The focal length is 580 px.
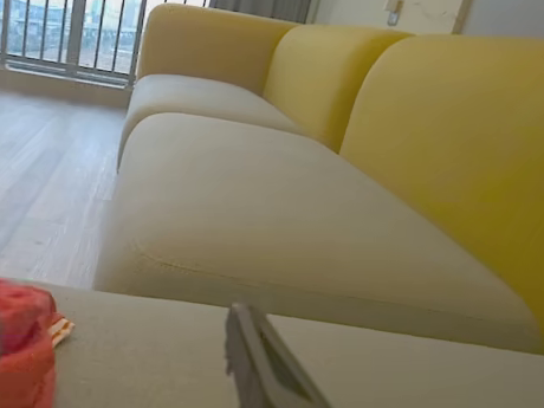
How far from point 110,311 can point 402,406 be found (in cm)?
22.9

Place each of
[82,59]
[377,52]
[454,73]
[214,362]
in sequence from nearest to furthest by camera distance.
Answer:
[214,362], [454,73], [377,52], [82,59]

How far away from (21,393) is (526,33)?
1689 mm

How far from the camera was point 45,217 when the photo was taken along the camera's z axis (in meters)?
1.648

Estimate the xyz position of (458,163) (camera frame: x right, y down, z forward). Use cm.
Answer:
(32.9, -6.9, 120.5)

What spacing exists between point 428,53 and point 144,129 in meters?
0.676

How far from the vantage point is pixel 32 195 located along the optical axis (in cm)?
178.3

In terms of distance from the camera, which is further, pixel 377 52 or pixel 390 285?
pixel 377 52

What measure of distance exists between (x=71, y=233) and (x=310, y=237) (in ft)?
3.151

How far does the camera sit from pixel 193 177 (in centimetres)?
101.3

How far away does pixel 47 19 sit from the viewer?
3.754 meters

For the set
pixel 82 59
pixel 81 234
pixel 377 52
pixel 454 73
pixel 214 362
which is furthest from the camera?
pixel 82 59

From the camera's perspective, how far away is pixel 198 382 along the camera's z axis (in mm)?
390

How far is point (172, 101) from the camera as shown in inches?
76.30

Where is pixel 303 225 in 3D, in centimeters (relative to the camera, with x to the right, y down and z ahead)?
(4.2, 3.1, 86.9)

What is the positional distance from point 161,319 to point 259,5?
3527 millimetres

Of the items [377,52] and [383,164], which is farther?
[377,52]

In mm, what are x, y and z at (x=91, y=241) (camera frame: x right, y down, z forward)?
(-493, 100, 1566)

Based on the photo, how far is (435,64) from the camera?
144.4 centimetres

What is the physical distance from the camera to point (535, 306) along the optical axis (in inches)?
35.63

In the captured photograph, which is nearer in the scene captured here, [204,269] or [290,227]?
[204,269]

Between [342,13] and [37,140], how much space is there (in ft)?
5.253

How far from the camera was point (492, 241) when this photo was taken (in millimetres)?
1041
